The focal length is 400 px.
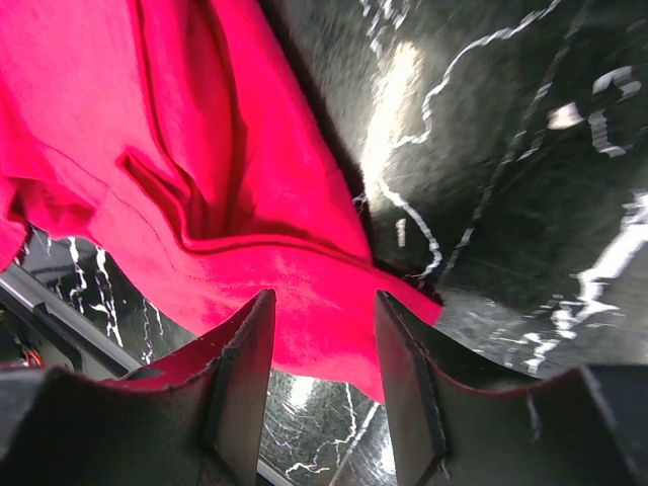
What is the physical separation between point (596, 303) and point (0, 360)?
1.561ft

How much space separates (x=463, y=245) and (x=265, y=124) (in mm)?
86

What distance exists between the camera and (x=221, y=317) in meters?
0.188

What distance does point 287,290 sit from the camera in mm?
170

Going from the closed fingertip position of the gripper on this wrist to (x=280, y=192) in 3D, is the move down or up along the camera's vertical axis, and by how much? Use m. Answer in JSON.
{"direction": "up", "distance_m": 0.041}

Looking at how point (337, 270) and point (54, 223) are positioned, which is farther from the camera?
point (54, 223)

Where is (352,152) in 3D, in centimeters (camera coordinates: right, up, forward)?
(0.9, 3.6, 15.1)

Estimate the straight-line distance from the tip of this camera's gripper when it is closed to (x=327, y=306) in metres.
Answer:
0.020

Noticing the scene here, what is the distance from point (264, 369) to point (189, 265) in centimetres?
6.1

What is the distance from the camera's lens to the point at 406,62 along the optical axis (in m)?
0.130

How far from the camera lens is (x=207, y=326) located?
0.193 m

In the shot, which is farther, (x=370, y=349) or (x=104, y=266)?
(x=104, y=266)

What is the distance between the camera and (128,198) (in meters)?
0.171

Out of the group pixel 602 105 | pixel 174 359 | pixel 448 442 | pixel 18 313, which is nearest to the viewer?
pixel 448 442

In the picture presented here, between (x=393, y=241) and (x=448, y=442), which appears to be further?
(x=393, y=241)

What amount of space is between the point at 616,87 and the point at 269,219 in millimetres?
125

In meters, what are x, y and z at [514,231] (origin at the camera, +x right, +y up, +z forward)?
(0.063, 0.005, 0.133)

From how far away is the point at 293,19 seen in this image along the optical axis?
0.143 metres

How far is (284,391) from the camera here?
22.9 cm

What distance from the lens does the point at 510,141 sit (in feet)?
0.404

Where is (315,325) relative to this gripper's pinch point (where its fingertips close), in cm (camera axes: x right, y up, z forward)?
(-0.4, -1.5, 2.5)

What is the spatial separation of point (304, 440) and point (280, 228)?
0.469 ft

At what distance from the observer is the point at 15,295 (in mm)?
381

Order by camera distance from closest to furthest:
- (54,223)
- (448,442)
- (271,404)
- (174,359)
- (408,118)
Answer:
(448,442)
(174,359)
(408,118)
(271,404)
(54,223)

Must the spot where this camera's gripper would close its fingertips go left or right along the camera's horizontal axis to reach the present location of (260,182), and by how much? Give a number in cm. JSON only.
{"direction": "left", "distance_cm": 2.5}

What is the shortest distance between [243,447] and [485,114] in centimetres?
11.8

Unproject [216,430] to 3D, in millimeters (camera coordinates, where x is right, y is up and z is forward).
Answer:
(-21, -34, 72)
